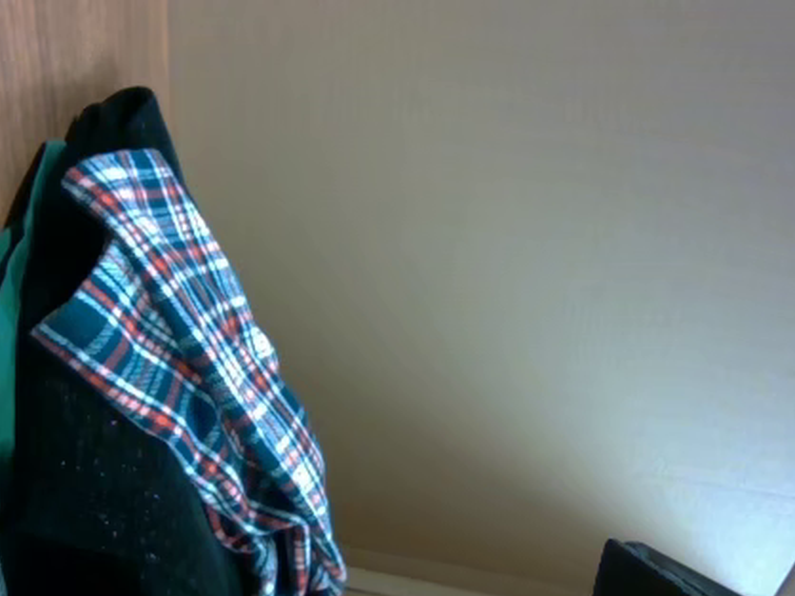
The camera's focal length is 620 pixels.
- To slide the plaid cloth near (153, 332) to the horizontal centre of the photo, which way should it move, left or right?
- Right.
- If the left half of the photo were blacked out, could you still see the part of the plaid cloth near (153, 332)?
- No.
